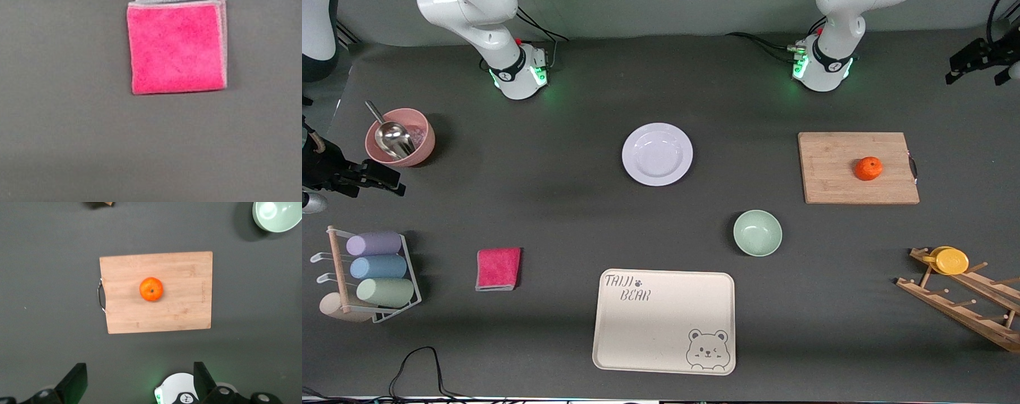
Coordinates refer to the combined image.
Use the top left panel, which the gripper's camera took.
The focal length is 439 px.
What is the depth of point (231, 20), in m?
0.564
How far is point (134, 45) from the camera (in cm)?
56.0
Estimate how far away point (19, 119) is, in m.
0.592
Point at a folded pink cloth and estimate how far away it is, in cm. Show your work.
Pixel: (177, 47)
Opposite edges: (129, 47), (226, 41)
Size in the image = sqrt((226 - 129)^2 + (47 - 41)^2) = 97 px
True size: about 12.4 cm
Distance = focal length * true size / size in the image = 439 * 12.4 / 97 = 56.1 cm
